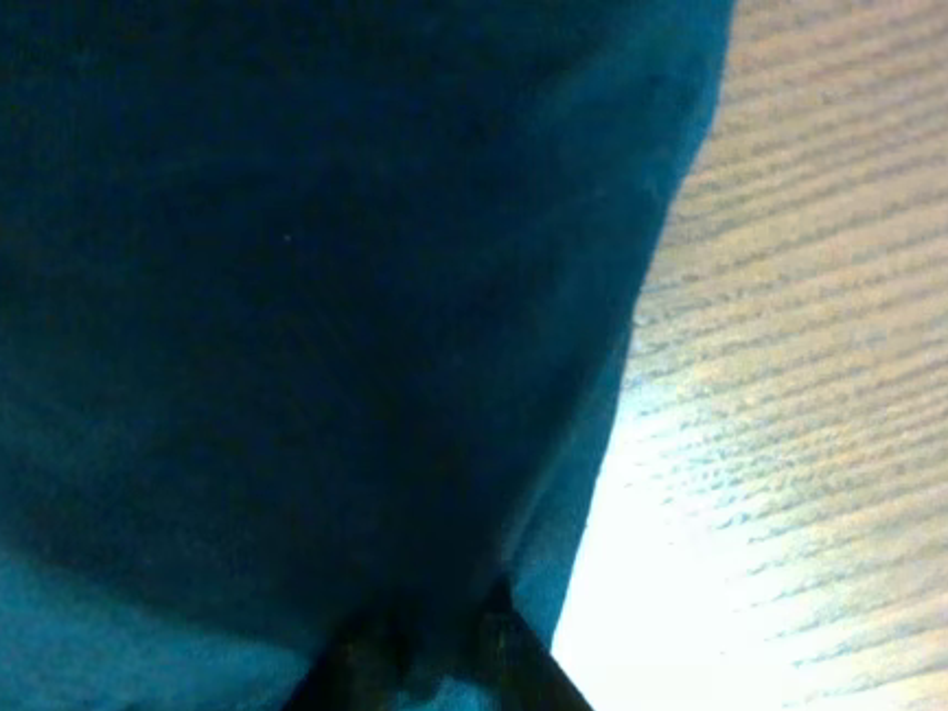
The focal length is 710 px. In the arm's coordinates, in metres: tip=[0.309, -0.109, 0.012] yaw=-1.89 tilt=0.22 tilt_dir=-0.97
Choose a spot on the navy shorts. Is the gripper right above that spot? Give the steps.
Navy shorts: at (171, 329)
Spot straight below the gripper: (413, 567)
Gap right in the image ≈ -0.035 m
Gap up in the image ≈ 0.039 m
Image right, in the arm's axes = (cos(yaw), sin(yaw)) = (cos(-1.89), sin(-1.89)) = (-0.314, -0.949)
Image up, in the arm's axes = (-sin(yaw), cos(yaw)) = (0.949, -0.314)
Move = gap right × image right + gap up × image up = -0.035 × (-0.314, -0.949) + 0.039 × (0.949, -0.314) = (0.048, 0.021) m
Target = tip + move = (0.309, -0.109) + (0.048, 0.021) = (0.357, -0.088) m
Length of the move = √(0.048² + 0.021²) = 0.052 m
Lined up (within 0.02 m)? 0.052 ≥ 0.02, so no
